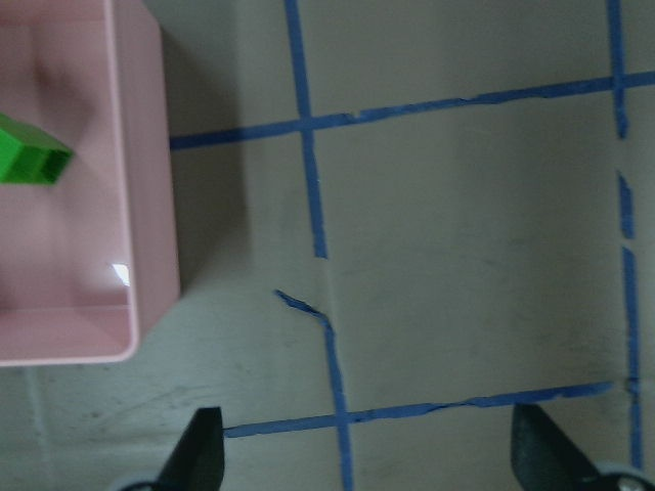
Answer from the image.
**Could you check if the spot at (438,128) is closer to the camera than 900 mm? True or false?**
true

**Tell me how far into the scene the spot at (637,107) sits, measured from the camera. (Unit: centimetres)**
Roughly 35.8 cm from the viewpoint.

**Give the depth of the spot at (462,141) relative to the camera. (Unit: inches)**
It's 14.3 in away.

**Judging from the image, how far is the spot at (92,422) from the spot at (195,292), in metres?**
Roughly 0.145 m.

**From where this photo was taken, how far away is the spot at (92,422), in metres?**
The camera is 0.397 m from the spot at (92,422).

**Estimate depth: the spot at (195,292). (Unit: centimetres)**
It's about 38.2 cm away.

